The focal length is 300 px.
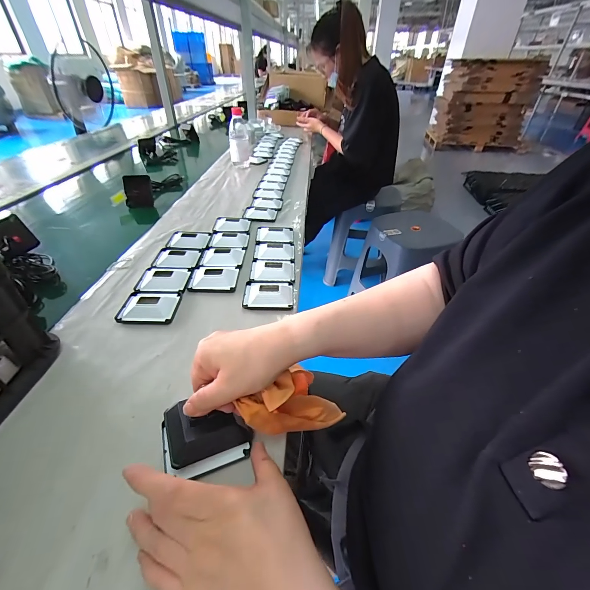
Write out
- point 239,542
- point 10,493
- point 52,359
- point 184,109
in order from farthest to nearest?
point 184,109 → point 52,359 → point 10,493 → point 239,542

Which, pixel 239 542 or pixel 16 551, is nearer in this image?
pixel 239 542

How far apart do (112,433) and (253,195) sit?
0.676m

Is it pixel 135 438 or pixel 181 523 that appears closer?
pixel 181 523

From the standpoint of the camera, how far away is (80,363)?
1.208 feet

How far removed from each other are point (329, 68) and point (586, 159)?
4.673 feet

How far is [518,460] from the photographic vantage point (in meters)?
0.144

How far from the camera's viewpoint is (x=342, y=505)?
1.108 feet

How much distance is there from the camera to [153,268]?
1.692 feet

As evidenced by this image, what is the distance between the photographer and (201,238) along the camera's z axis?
2.015 ft

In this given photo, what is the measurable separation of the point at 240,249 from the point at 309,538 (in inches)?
18.68

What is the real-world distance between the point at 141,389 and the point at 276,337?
0.198 meters

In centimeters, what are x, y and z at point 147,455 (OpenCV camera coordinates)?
(-14.5, 15.8, 29.0)

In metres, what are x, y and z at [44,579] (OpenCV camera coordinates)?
(-0.182, 0.207, 0.215)

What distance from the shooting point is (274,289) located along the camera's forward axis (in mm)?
474

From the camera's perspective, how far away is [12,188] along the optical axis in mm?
793

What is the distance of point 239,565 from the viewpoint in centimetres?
19.5

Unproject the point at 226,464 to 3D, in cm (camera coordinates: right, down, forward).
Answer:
(-6.5, 16.0, 27.8)

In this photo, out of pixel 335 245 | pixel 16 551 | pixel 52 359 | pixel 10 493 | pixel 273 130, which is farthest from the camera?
pixel 335 245

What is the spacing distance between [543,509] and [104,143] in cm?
170.7

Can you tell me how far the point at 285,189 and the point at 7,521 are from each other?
2.756ft

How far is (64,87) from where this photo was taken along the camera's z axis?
1.440 meters

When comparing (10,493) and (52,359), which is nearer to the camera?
(10,493)
